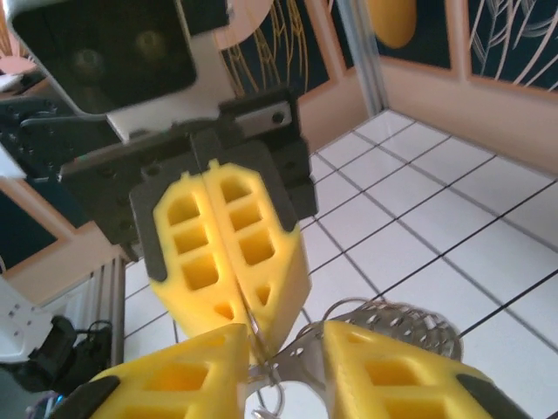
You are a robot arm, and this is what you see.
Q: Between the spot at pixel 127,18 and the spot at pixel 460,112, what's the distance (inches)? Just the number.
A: 25.6
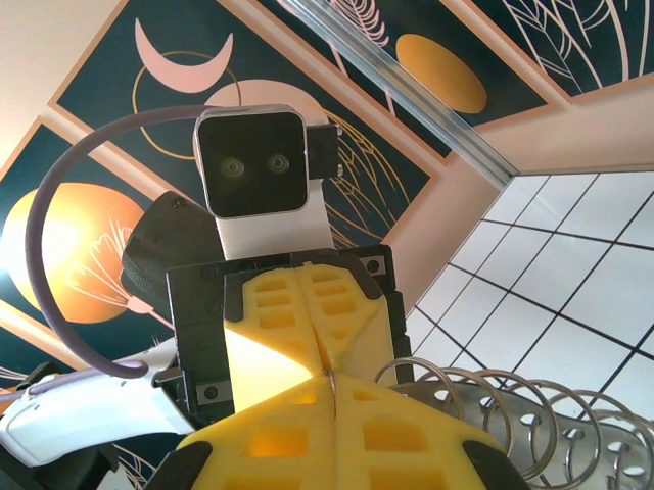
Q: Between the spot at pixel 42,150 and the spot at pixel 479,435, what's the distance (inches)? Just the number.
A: 32.9
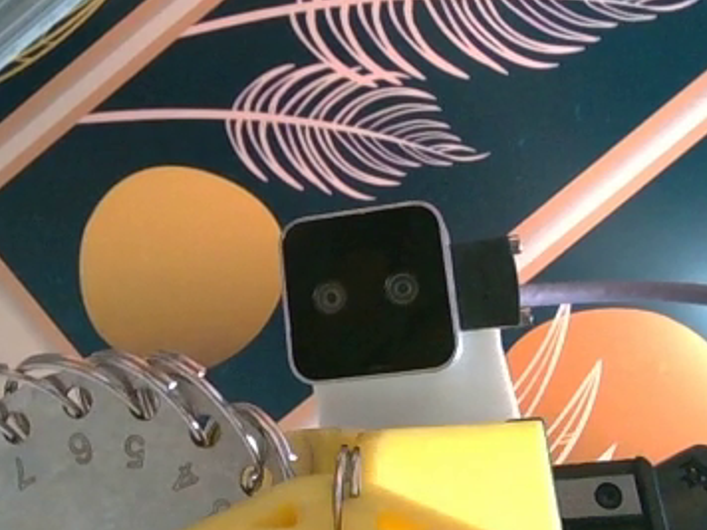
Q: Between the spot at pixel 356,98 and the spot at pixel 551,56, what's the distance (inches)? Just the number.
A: 6.7
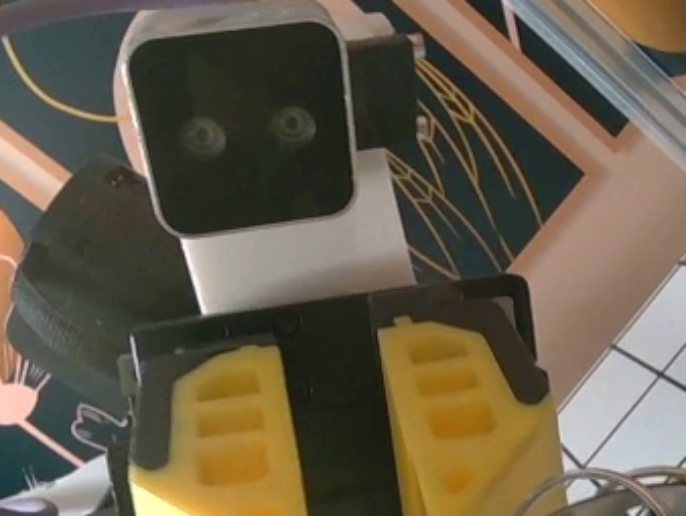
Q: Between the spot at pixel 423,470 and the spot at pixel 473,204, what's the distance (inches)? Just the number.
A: 26.6
